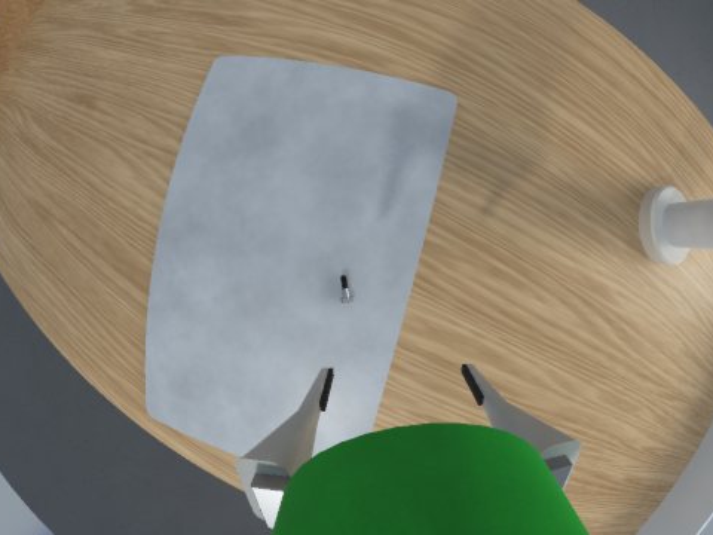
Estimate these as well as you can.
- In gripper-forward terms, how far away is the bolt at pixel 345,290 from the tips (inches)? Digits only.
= 4.2
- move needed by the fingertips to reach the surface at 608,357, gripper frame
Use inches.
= right by 9.4, down by 2.7, forward by 4.2
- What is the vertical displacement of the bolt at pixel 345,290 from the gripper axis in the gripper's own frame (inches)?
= up by 0.6
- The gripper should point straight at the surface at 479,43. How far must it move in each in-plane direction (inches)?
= right by 3.6, up by 10.1
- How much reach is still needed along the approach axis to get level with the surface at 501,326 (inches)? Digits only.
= 4.4
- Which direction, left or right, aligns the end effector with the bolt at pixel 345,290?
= left
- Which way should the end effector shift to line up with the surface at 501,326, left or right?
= right
